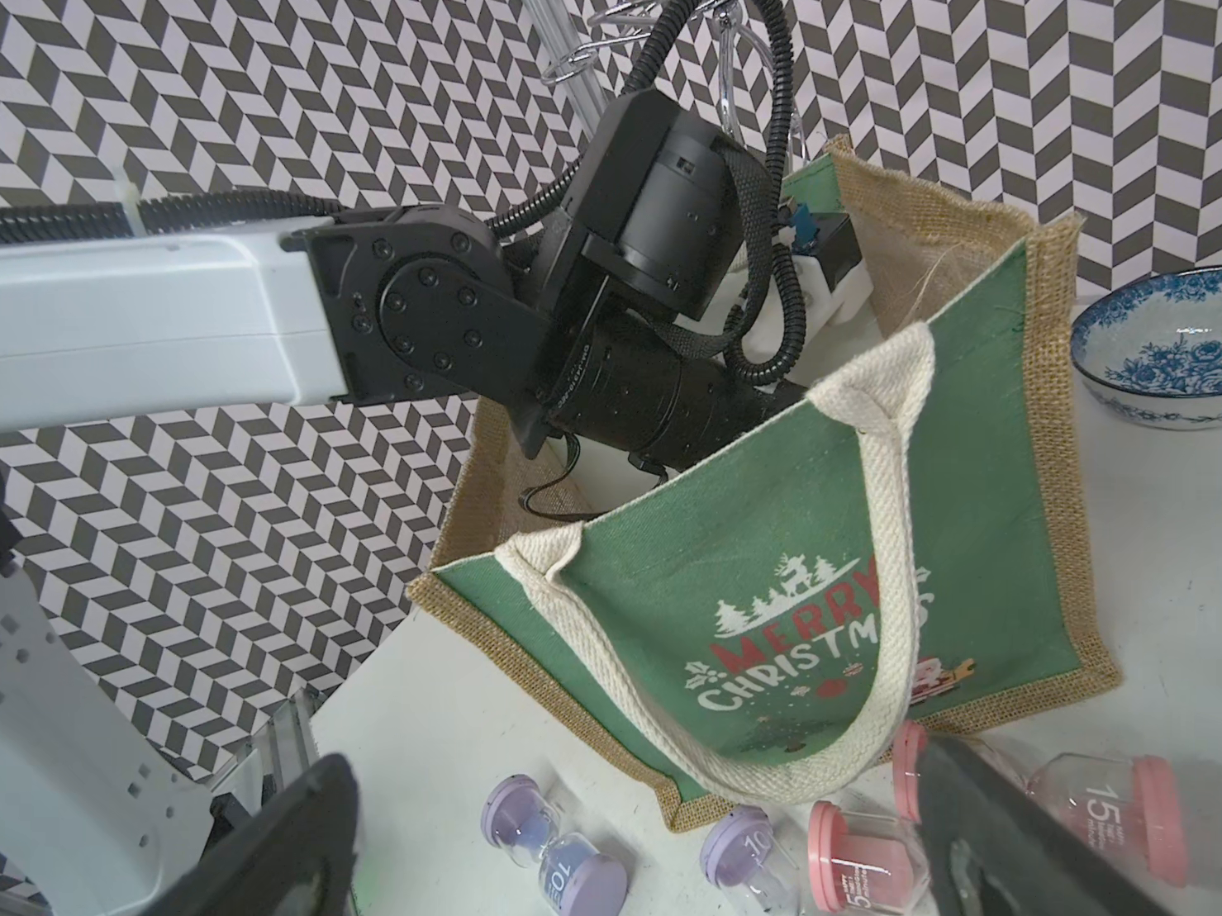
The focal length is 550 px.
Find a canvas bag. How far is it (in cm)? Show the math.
Location: (707, 624)
Opposite edges: (560, 720), (1067, 345)
Apparent span = √((1067 - 560)² + (720 - 345)²) = 631 px
Real span ≈ 25.1 cm
Distance from the camera = focal length × real span / apparent span = 550 × 25.1 / 631 = 21.9 cm
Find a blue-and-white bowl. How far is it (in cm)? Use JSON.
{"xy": [1192, 349], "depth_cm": 37.5}
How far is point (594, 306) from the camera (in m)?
0.223
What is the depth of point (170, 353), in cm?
19.1
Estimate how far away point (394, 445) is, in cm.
68.4
